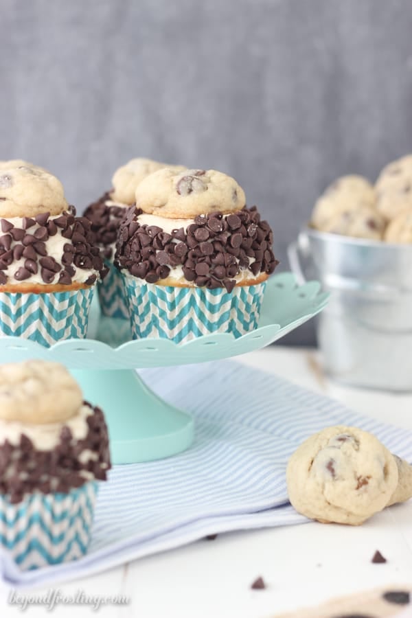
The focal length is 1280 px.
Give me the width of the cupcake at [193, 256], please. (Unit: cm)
It's about 7.8 cm across.
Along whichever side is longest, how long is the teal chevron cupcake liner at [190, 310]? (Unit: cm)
It's 6.5 cm long.
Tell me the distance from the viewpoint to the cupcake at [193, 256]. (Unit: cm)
It's 62.0 cm away.
